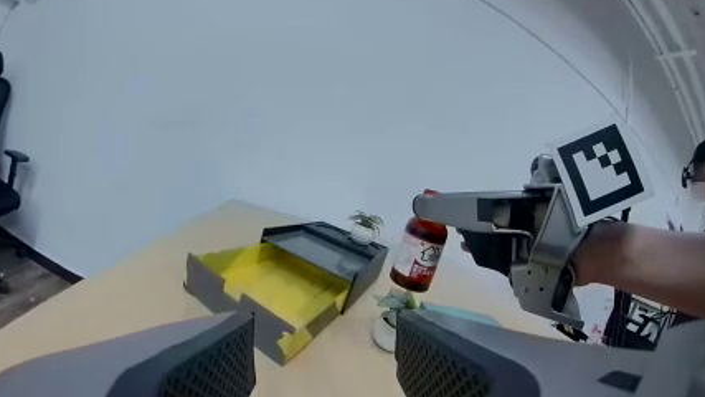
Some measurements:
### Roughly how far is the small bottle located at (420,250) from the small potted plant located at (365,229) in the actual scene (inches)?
14.6 in

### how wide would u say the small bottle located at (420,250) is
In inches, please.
1.6 in

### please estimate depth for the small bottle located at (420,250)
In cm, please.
22.1 cm

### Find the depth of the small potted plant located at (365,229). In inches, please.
23.3 in

